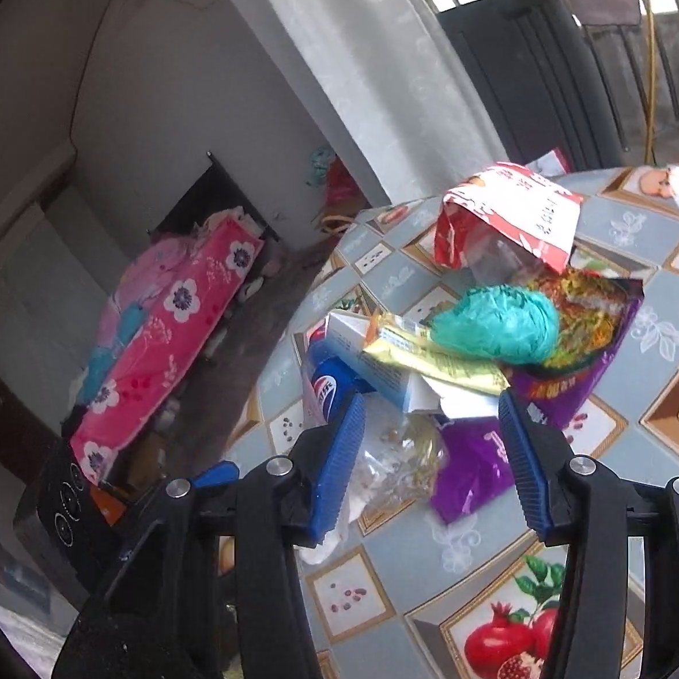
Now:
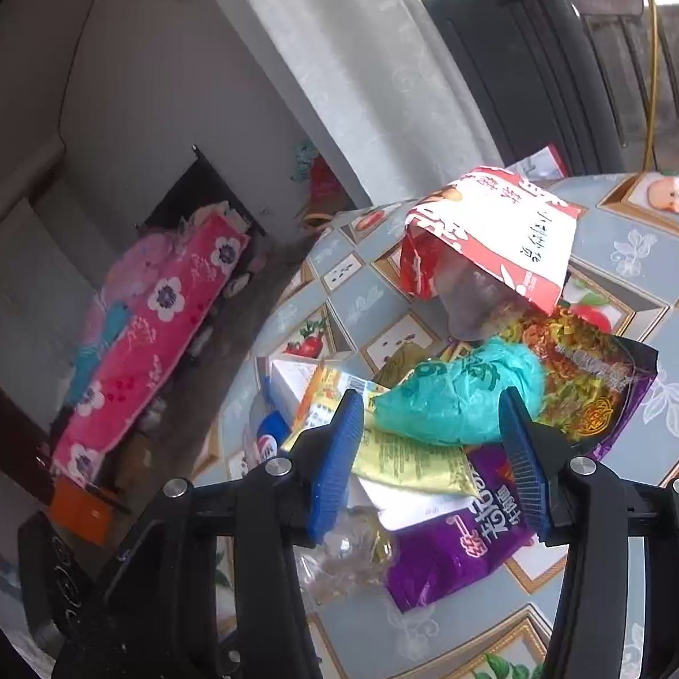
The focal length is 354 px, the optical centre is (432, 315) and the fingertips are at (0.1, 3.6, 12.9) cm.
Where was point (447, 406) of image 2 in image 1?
[491, 314]
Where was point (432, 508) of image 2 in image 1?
[480, 404]
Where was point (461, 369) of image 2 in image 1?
[500, 291]
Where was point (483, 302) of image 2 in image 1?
[505, 268]
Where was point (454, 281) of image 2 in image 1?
[481, 252]
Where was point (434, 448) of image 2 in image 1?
[478, 360]
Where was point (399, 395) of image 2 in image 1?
[452, 313]
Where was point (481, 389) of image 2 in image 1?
[515, 307]
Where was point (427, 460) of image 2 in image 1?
[473, 369]
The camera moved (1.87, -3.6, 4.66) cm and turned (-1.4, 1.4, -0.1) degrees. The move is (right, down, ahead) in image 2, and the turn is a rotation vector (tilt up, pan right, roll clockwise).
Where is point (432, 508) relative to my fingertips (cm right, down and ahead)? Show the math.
In image 1: (480, 404)
Lens distortion: too large to triangulate
Estimated depth ≈ 14.3 cm
Right of the camera ≈ 0.0 cm
Down from the camera ≈ 8.7 cm
Offset = (right, down, depth) - fingertips = (0.0, 8.7, 14.3) - (0.1, 3.6, 12.9) = (-0.1, 5.1, 1.4) cm
Would closing now pinch that exact spot? no
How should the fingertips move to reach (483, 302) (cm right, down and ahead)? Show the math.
In image 1: (505, 268)
Lens distortion: small
Without the rotation = (505, 268) rotated by (1.4, -1.4, 0.1) degrees = (496, 260)
Disparity in y = 260 - 302 = -42 px
Pixels from centre = 260 - 315 = -55 px
Depth = (focal length × move down - pixels from centre × move ahead) / disparity = (354 × (-3.6) - (-55) × 4.66) / (-42) = (-1274.4 - (-256.3)) / (-42) = -1018.1 / (-42) = 24.2 cm
Right of the camera = (x - centre x) × depth / focal length = (483 - 432) × 24.2 / 354 = 3.5 cm
Down from the camera = (y - centre y) × depth / focal length = (302 - 315) × 24.2 / 354 = -0.9 cm
Offset = (right, down, depth) - fingertips = (3.5, -0.9, 24.2) - (0.1, 3.6, 12.9) = (3.4, -4.5, 11.3) cm
Would closing now pinch that exact spot? no
